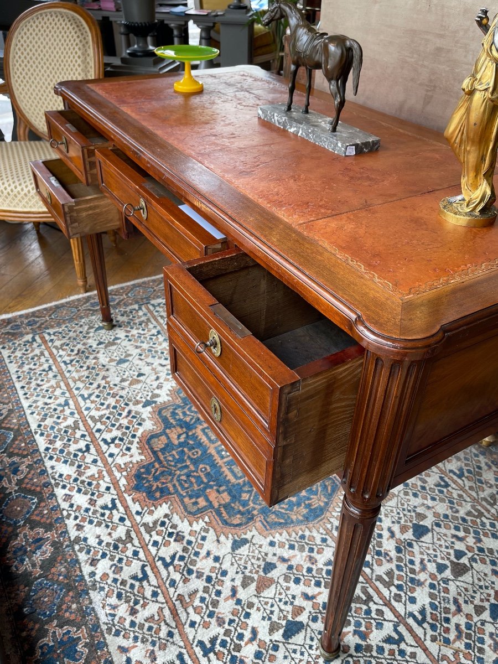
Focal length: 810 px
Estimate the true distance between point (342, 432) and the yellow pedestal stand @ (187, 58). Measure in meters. around 1.438 meters
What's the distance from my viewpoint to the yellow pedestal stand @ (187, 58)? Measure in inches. around 100.2 inches
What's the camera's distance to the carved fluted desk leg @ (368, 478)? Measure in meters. around 1.639 meters
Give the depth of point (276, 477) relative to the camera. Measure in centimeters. around 163.1 centimeters
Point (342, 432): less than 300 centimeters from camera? yep
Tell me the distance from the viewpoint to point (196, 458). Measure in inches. around 98.7 inches
